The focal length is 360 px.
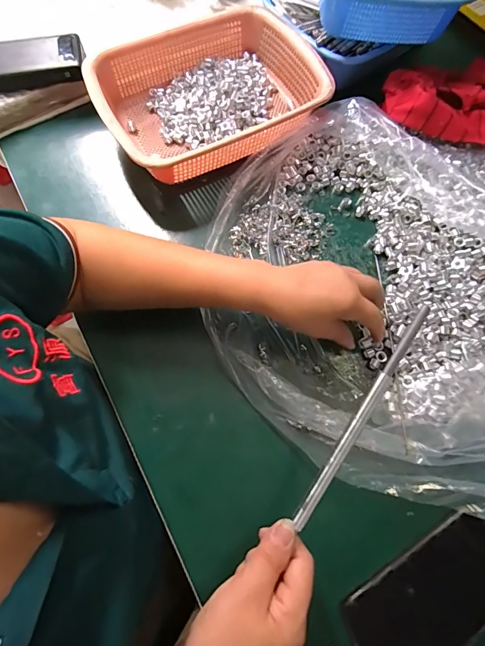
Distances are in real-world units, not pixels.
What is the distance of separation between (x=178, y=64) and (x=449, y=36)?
20.93 inches

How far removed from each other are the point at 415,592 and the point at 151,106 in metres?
0.638

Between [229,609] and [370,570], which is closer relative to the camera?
[229,609]

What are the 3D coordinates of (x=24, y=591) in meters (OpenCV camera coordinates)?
(-0.099, 0.120, 0.183)

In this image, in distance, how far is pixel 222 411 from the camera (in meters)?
0.404

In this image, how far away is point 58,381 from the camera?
0.813 feet

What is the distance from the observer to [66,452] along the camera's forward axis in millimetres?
231

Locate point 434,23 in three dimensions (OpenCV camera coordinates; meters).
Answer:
(0.246, -0.383, 0.407)

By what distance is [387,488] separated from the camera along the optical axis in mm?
367

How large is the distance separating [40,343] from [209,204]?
0.945 ft

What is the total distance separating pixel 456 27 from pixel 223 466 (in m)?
0.834

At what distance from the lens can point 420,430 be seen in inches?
15.14

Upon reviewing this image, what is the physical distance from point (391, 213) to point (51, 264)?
398mm

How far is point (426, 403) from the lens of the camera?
1.287 feet

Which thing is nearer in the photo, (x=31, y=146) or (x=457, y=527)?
(x=457, y=527)

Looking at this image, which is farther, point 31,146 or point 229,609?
point 31,146

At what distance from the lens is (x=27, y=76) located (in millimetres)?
432

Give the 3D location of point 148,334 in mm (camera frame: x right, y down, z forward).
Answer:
(-110, 11, 424)

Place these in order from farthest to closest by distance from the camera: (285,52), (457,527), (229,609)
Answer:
(285,52), (457,527), (229,609)

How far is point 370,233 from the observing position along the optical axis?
18.22 inches

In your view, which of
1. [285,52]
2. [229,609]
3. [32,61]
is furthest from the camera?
[285,52]

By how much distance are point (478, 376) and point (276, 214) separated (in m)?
0.295

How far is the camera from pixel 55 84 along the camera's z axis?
1.472 ft
